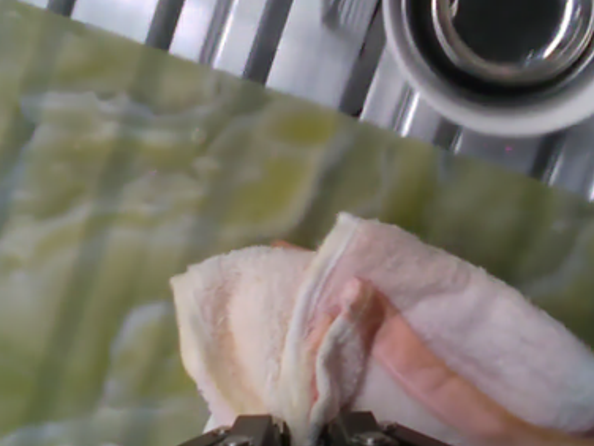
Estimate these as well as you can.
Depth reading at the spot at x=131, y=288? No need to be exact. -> 29 cm
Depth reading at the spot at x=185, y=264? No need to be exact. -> 29 cm
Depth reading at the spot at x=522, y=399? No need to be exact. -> 21 cm
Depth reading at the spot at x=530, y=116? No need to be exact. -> 27 cm
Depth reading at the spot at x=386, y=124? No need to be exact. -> 28 cm
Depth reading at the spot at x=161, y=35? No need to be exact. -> 28 cm
